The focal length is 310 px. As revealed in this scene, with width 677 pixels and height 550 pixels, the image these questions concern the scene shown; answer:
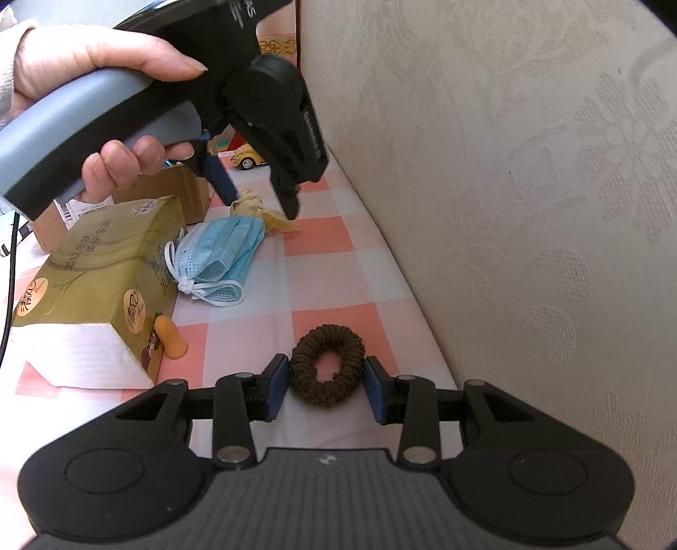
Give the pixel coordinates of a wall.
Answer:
(508, 212)

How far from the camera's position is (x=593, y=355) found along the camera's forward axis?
75 mm

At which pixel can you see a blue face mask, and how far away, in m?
(220, 262), 0.188 m

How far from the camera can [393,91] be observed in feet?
0.666

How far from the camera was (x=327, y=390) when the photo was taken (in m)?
0.143

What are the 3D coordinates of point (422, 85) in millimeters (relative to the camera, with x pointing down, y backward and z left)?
(-129, -161, -58)

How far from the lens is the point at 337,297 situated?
211 mm

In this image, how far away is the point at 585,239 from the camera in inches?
3.00

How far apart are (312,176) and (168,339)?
13.1 cm

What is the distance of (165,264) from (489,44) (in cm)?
22.3

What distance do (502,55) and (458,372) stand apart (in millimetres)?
165

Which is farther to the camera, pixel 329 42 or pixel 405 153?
pixel 329 42

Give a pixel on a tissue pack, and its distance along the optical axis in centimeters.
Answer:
(93, 288), 13.0 centimeters

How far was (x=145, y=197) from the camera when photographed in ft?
0.831

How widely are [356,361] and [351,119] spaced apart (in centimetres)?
28.7

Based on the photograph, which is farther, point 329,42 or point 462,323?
point 329,42

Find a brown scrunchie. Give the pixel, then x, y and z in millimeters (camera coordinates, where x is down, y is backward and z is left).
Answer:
(327, 364), at (39, -162, 1)

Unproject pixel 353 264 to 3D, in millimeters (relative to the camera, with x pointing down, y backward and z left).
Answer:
(-19, -238, -18)

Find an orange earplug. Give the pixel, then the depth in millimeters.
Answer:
[169,343], 166 millimeters

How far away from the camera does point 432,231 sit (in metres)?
0.186

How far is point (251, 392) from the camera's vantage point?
0.308ft

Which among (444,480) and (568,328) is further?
(568,328)
